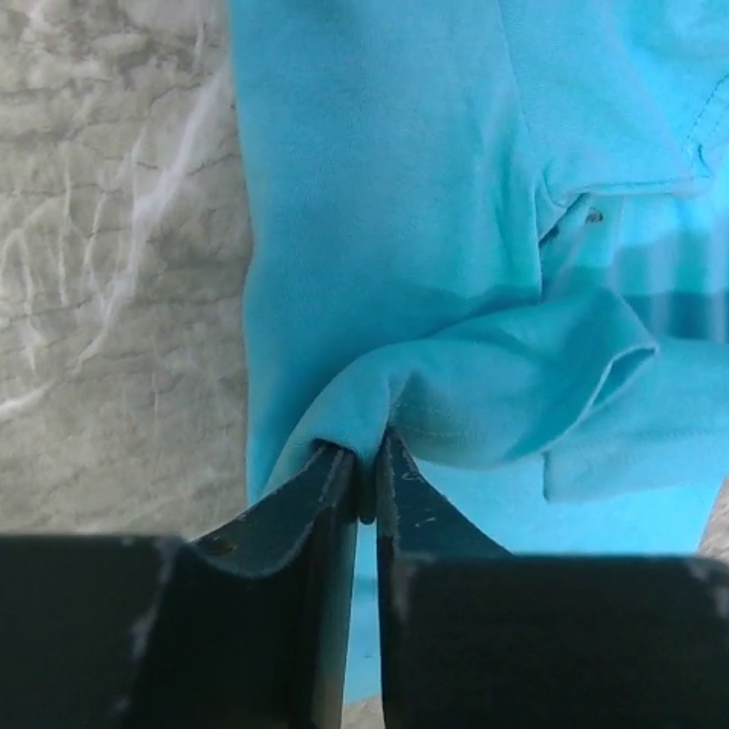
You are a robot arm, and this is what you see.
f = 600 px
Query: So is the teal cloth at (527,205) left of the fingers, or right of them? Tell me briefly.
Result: right
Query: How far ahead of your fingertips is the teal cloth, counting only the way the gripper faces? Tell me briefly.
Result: Still 2.0 inches.
